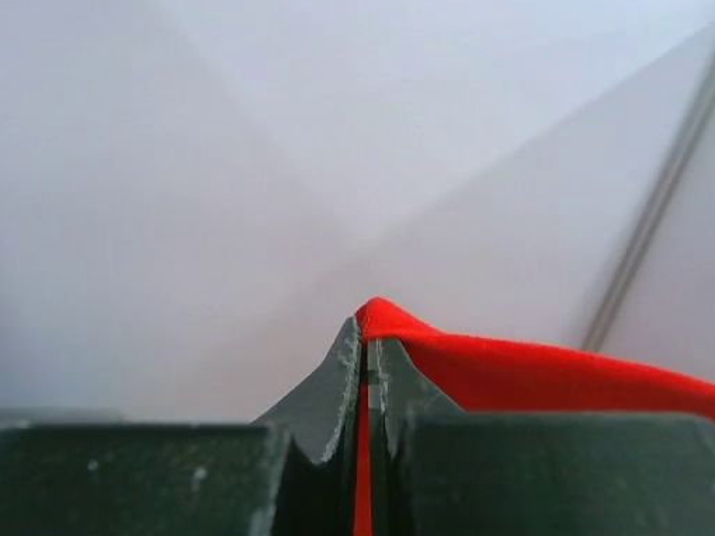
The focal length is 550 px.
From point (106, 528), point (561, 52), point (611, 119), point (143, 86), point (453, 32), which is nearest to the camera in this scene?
point (106, 528)

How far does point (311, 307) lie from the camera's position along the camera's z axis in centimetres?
88.5

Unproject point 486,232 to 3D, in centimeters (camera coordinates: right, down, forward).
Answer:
(22.1, -6.1, 93.2)

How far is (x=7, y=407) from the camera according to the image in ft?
2.62

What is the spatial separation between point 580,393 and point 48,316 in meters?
0.76

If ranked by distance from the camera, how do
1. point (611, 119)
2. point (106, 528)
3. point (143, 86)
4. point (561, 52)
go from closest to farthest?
1. point (106, 528)
2. point (143, 86)
3. point (561, 52)
4. point (611, 119)

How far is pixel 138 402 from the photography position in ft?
2.83

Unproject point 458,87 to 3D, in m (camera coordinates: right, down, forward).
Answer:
(0.147, -0.262, 0.792)

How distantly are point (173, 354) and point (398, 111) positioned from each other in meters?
0.49

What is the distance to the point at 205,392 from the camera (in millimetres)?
894

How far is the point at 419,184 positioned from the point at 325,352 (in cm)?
32.2

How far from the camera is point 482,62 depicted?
0.79 m

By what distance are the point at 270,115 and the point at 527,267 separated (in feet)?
1.78

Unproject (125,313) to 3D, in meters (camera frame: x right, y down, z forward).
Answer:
(-0.326, 0.064, 0.789)

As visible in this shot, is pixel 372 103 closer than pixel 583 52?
Yes

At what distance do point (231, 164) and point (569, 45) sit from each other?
53.4cm

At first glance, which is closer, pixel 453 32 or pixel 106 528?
pixel 106 528

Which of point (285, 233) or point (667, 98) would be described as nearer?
point (285, 233)

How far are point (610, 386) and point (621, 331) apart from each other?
40.30 inches

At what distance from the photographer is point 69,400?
82.5cm

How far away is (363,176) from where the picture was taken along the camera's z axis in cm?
80.9

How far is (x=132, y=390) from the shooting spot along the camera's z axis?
851 millimetres

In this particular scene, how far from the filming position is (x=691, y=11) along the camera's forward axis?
33.66 inches
